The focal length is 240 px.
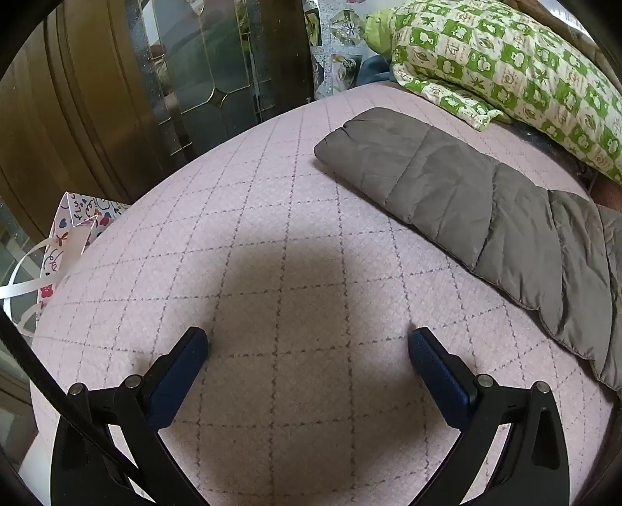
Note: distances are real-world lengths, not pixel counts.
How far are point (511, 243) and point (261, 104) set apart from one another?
0.713 meters

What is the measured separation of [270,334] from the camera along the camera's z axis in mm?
116

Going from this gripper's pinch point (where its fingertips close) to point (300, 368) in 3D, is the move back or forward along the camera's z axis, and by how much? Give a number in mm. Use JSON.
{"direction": "back", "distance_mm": 26}

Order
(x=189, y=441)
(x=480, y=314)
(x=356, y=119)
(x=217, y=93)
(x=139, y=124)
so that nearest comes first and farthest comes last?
(x=189, y=441) → (x=480, y=314) → (x=356, y=119) → (x=139, y=124) → (x=217, y=93)

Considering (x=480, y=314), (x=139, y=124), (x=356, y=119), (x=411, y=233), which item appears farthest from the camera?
(x=139, y=124)

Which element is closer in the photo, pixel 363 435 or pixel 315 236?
pixel 363 435

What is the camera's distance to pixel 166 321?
120mm

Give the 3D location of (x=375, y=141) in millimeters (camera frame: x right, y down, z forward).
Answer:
(54, -98, 177)

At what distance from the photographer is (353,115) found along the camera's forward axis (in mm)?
273

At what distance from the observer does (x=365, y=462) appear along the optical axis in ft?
0.245

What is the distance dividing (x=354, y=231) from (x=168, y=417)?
14.3 centimetres

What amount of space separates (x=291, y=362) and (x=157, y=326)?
8.3cm

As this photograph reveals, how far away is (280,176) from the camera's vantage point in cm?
19.8

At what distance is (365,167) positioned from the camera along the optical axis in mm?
166

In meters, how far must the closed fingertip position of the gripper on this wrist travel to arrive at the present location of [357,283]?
0.034

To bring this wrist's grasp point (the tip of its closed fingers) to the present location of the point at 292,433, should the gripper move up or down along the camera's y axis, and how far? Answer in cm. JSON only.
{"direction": "down", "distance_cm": 4.1}

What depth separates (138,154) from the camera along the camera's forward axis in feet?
1.386

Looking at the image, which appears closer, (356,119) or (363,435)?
(363,435)

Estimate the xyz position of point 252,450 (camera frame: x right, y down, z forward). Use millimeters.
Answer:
(-26, 85, 80)

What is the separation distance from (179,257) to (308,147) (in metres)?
0.164

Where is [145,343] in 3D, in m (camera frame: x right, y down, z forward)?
(-0.098, 0.049, 0.111)

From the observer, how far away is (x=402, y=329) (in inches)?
4.39

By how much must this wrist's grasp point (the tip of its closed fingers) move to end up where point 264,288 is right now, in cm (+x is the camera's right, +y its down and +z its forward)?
(-2.5, -1.9, 0.1)

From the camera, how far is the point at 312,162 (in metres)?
0.207

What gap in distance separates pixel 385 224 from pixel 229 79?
62.4 cm

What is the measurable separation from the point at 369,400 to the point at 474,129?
357 millimetres

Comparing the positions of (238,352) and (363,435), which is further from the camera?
(238,352)
